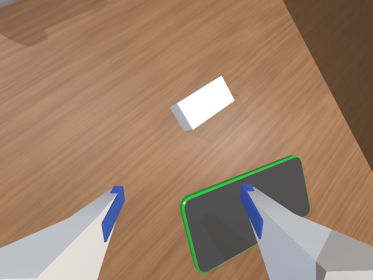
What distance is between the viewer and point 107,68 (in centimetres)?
16.6

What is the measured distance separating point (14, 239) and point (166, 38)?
0.646 feet

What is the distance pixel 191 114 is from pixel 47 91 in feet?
0.360

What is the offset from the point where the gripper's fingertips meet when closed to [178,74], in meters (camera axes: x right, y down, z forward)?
(-0.005, -0.090, 0.078)

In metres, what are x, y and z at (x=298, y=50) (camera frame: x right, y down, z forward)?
(0.138, -0.111, 0.250)

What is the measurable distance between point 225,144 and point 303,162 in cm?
11.4

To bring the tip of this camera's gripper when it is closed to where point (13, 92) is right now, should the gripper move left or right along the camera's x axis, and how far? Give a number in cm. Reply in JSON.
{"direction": "left", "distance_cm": 12.0}

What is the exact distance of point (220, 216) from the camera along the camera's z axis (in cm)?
19.6

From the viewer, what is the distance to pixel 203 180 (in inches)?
7.81

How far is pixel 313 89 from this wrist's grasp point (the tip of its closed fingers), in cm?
24.0

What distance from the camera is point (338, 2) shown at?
1.462 metres

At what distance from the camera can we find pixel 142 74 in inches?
6.95

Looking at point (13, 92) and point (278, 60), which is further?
point (278, 60)

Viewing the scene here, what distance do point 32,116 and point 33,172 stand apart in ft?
0.135

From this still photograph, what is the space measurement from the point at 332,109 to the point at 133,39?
26.7 centimetres

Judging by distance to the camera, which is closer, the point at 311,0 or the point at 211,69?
the point at 211,69

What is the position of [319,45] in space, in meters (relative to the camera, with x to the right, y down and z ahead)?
(0.902, -0.640, 1.379)

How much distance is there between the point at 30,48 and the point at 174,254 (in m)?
0.203

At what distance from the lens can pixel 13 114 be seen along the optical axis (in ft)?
0.467

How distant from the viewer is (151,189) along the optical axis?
0.179 metres

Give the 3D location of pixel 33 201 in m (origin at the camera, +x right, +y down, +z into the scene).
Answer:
(-0.110, 0.044, 0.146)

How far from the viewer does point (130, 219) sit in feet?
0.564

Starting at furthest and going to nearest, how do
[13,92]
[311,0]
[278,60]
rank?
[311,0]
[278,60]
[13,92]

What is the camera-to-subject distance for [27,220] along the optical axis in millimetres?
145

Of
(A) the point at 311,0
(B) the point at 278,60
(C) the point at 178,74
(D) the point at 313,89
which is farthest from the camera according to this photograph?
(A) the point at 311,0

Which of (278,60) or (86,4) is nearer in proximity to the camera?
(86,4)
